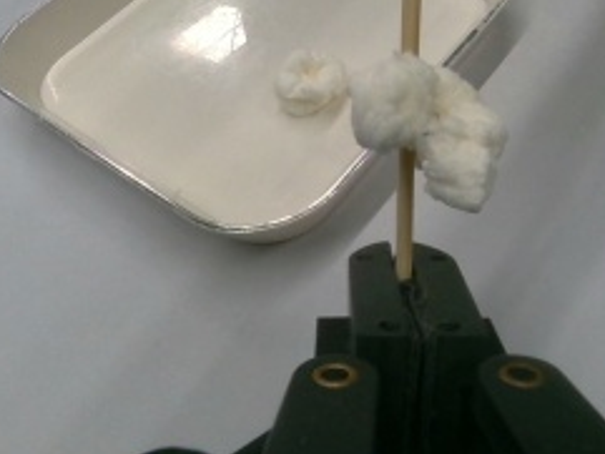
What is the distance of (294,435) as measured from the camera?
0.060 metres

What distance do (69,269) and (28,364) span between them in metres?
0.031

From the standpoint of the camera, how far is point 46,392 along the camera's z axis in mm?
152

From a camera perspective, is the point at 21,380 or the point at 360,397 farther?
the point at 21,380

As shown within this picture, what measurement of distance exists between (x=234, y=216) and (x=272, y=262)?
0.066 ft

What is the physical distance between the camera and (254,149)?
0.184 meters

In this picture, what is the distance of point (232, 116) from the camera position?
19.4 centimetres

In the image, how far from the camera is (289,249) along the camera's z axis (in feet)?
0.534

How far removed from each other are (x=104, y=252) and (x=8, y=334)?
0.036 m

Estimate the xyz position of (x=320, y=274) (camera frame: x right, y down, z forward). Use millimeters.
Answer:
(5, 14, 157)

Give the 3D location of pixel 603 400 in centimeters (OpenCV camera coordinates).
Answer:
(7.3, 4.2, 12.4)

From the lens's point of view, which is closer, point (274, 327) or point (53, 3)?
point (274, 327)

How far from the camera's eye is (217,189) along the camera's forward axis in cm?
17.8

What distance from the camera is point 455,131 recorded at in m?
0.074

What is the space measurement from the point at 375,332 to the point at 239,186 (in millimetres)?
108

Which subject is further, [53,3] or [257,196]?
[53,3]

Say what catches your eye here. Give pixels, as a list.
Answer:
- thin wooden skewer (405,214)
- tray (189,206)

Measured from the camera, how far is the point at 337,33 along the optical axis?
0.679ft
